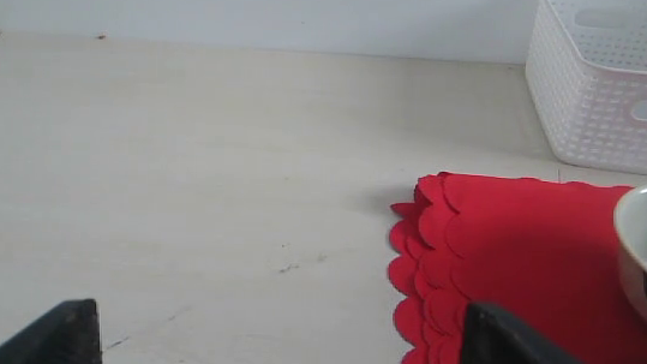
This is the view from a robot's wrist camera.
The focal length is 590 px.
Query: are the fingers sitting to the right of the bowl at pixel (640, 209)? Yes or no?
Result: no
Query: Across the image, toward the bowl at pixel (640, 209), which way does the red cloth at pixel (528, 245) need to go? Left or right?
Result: right
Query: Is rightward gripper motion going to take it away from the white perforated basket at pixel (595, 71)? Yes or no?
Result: no
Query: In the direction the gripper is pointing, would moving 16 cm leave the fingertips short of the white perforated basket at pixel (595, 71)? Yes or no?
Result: yes
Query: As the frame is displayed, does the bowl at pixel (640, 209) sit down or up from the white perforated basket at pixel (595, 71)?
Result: down
